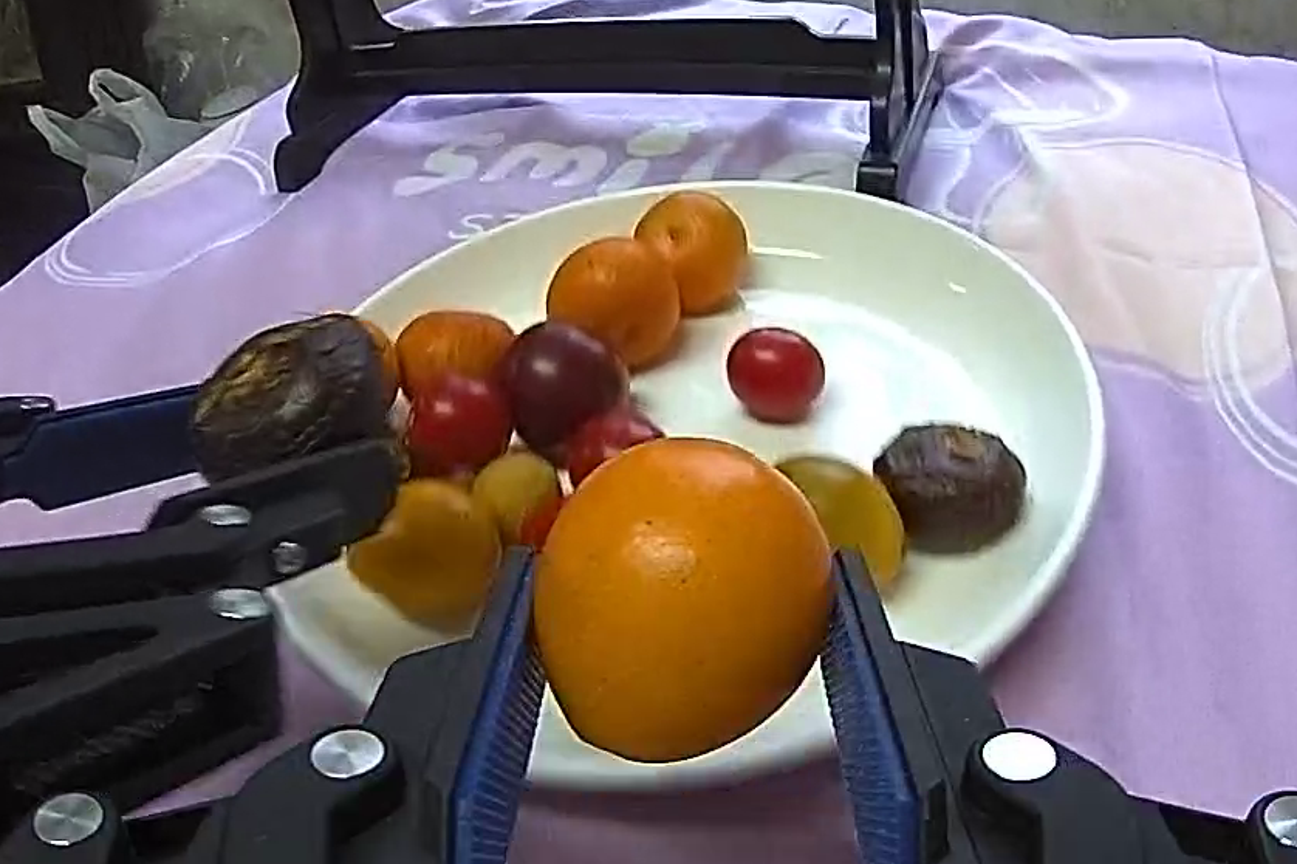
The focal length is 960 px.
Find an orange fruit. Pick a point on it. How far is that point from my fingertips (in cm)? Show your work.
Where the fingertips would meet: at (694, 597), depth ≈ 12.9 cm
Orange fruit: at (684, 562), depth ≈ 10.2 cm
Forward = object depth - fingertip depth = 10.2 - 12.9 = -2.7 cm
Right of the fingertips ≈ -0.1 cm
Down from the fingertips ≈ -1.2 cm
Distance = sqrt(forward^2 + right^2 + down^2) = sqrt((-2.7)^2 + (-0.1)^2 + (-1.2)^2) = 3.0 cm
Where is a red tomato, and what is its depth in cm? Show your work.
Location: (779, 373)
Opposite edges: (726, 375), (824, 375)
Size in pixels = 824 - 726 = 98 px
Physical size ≈ 3.0 cm
Distance = focal length * physical size / size in pixels = 960 * 3.0 / 98 = 29.4 cm
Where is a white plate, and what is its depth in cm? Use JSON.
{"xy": [926, 324], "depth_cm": 32.1}
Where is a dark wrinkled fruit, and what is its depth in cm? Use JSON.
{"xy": [952, 479], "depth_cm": 24.1}
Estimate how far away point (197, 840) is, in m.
0.07
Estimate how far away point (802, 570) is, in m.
0.11
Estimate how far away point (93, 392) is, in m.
0.37
